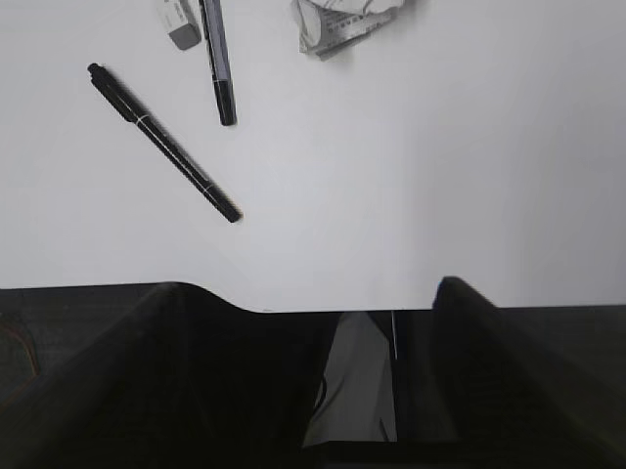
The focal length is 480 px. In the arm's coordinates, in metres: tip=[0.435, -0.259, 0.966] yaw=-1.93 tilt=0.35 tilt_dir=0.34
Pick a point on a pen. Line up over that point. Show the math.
Pen: pixel (103, 80)
Where the gripper would land: (371, 211)
Offset right in the image ≈ -0.172 m
Offset up in the image ≈ 0.081 m
Image right, in the arm's axes = (cos(yaw), sin(yaw)) = (cos(-1.93), sin(-1.93)) = (-0.352, -0.936)
Image up, in the arm's axes = (-sin(yaw), cos(yaw)) = (0.936, -0.352)
Move = offset right * image right + offset up * image up = -0.172 * (-0.352, -0.936) + 0.081 * (0.936, -0.352) = (0.136, 0.132) m
Goal = tip + move = (0.435, -0.259) + (0.136, 0.132) = (0.571, -0.127) m
Distance to move = sqrt(0.136^2 + 0.132^2) = 0.190 m
Lined up to begin with (within 0.02 m)? 0.190 >= 0.02, so no
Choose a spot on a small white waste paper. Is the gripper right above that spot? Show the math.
Small white waste paper: pixel (331, 24)
Where the gripper would land: (371, 211)
Offset right in the image ≈ -0.026 m
Offset up in the image ≈ 0.110 m
Image right, in the arm's axes = (cos(yaw), sin(yaw)) = (cos(-1.93), sin(-1.93)) = (-0.352, -0.936)
Image up, in the arm's axes = (-sin(yaw), cos(yaw)) = (0.936, -0.352)
Move = offset right * image right + offset up * image up = -0.026 * (-0.352, -0.936) + 0.110 * (0.936, -0.352) = (0.112, -0.014) m
Goal = tip + move = (0.435, -0.259) + (0.112, -0.014) = (0.547, -0.273) m
Distance to move = sqrt(0.112^2 + (-0.014)^2) = 0.113 m
Lined up (within 0.02 m)? 0.113 >= 0.02, so no
